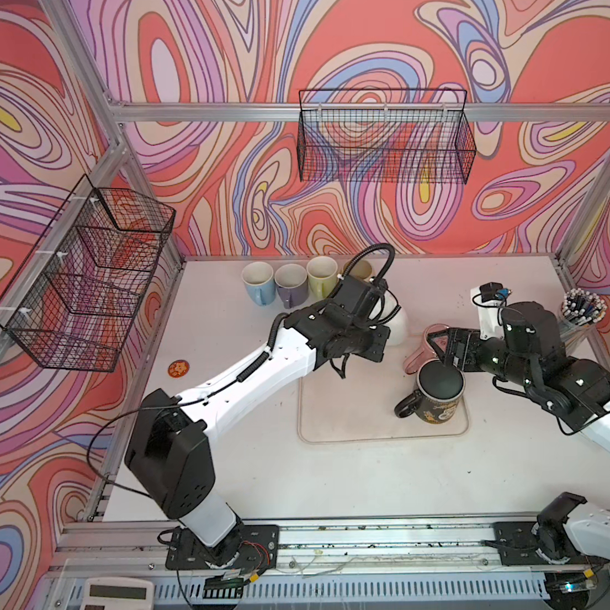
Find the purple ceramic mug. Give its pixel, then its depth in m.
(292, 285), 1.060 m
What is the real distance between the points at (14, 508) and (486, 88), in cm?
120.8
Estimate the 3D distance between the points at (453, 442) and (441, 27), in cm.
86.4
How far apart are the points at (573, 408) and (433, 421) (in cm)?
41.9
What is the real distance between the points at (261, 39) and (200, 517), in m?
0.872
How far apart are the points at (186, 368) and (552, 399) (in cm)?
81.3
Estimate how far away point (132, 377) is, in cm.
103.0
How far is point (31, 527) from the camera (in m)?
0.696
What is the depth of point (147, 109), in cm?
90.8
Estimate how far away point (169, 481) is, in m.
0.430
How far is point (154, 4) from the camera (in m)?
0.767
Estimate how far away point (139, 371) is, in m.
1.039
